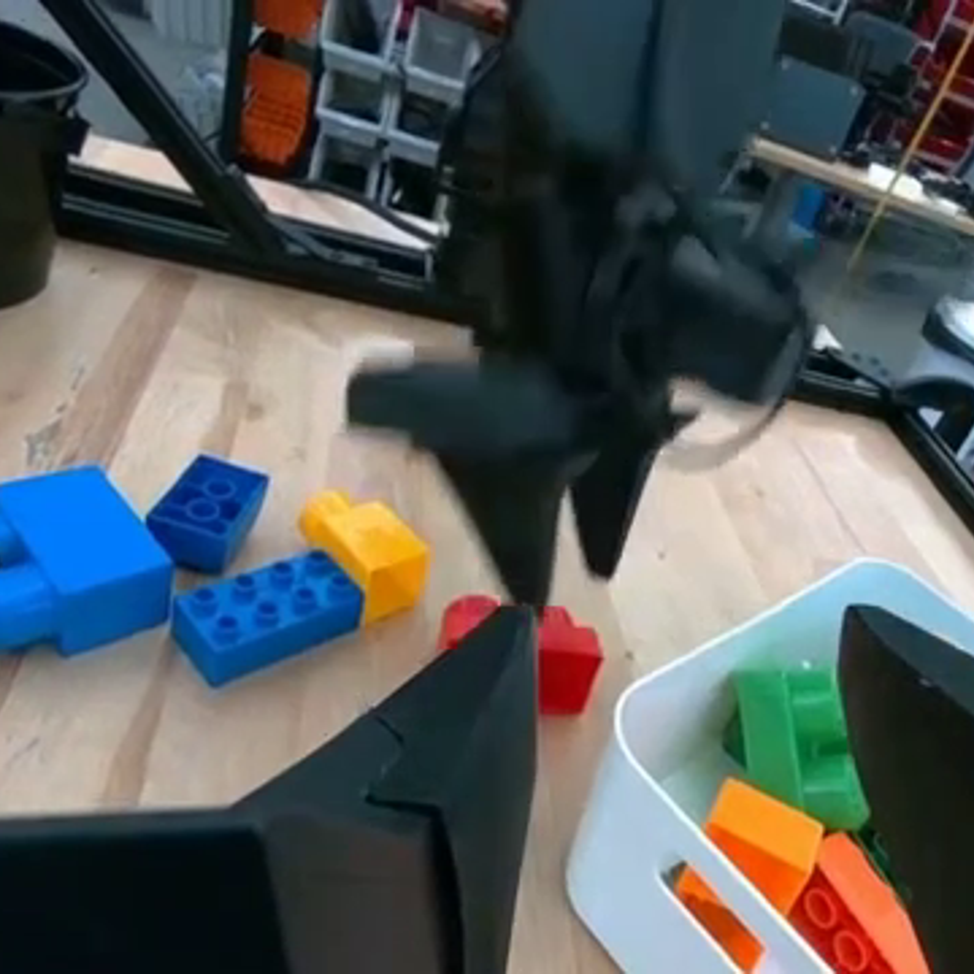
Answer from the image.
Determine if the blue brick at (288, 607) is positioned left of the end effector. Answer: yep
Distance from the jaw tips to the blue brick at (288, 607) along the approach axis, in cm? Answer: 20.2 cm
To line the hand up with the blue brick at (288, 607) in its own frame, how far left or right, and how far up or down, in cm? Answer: left 13.6 cm and down 10.3 cm
